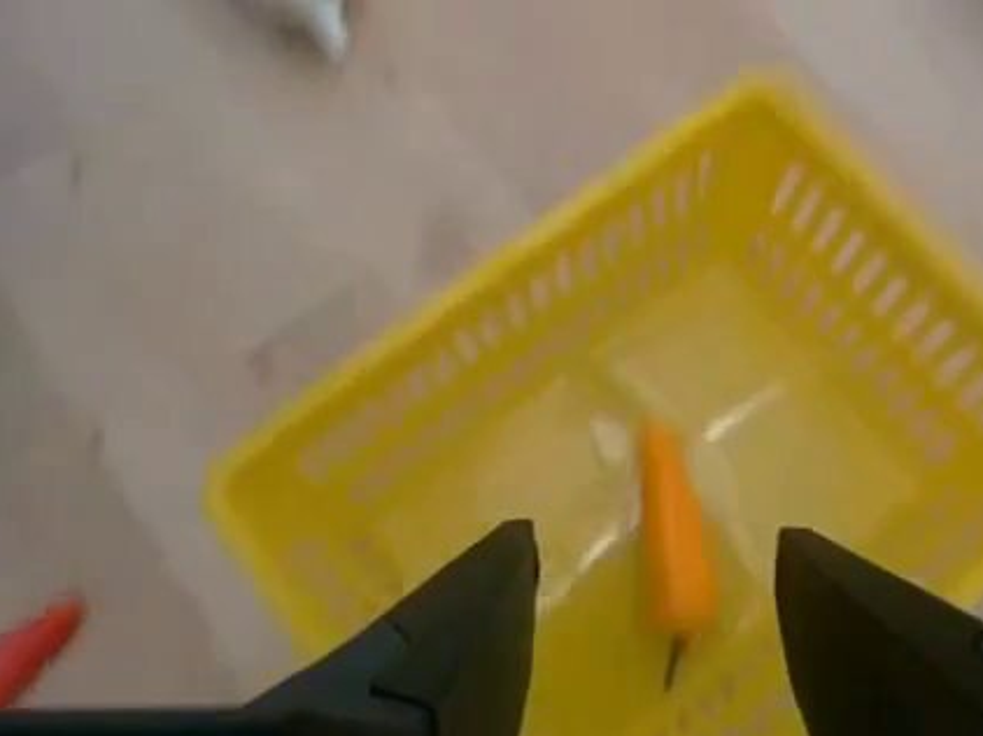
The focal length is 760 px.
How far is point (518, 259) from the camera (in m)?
0.158
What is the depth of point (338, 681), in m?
0.062
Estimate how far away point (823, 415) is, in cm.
20.1
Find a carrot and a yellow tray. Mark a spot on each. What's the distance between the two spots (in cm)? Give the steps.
Carrot: pixel (669, 555), depth ≈ 17.9 cm
Yellow tray: pixel (963, 350), depth ≈ 16.1 cm
Gap across the image ≈ 7.7 cm
Depth gap = 17.9 - 16.1 = 1.8 cm
Straight-line distance = √(gap across the image² + depth gap²) = √(7.7² + 1.8²) = 7.9 cm
